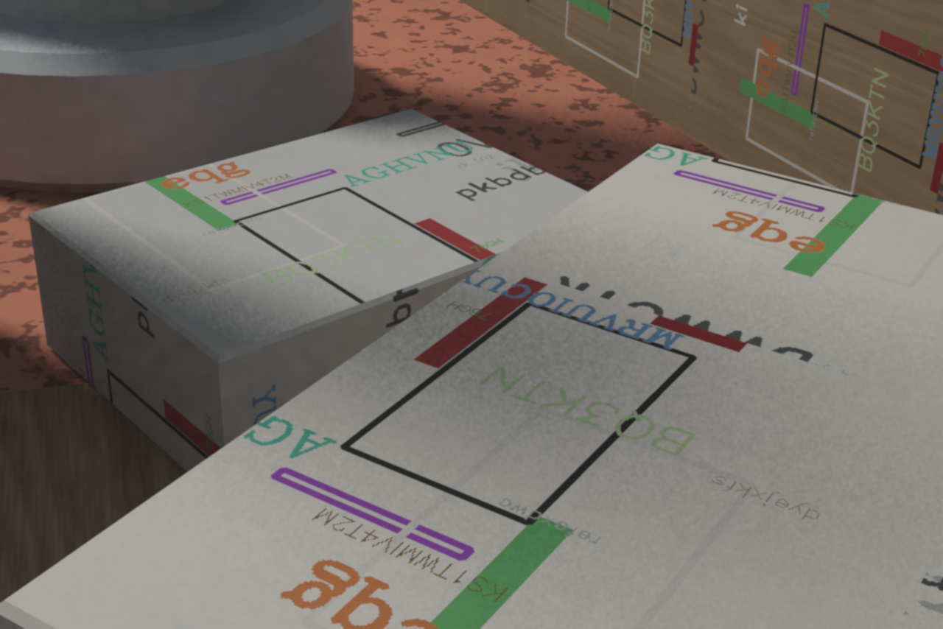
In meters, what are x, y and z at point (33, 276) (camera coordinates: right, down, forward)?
(-0.094, -0.008, 0.297)

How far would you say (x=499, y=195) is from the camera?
0.27 metres

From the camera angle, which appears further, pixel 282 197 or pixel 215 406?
pixel 282 197

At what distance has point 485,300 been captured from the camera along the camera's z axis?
0.16m

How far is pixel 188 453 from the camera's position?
0.762 ft

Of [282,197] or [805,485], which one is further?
[282,197]

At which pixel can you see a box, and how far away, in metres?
(272, 267), 0.239 metres

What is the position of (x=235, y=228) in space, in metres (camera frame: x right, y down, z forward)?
(-0.043, -0.016, 0.252)

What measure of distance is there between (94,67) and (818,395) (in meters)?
0.23

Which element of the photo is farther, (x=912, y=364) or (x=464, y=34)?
(x=464, y=34)

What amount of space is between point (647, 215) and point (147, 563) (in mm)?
86

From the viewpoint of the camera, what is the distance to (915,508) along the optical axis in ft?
0.41

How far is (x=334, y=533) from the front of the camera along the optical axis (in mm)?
119

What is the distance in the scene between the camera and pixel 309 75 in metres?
0.35

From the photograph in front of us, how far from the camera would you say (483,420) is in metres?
0.14

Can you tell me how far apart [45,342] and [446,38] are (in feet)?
0.69

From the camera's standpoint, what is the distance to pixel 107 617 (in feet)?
0.36

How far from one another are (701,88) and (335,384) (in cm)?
61.6
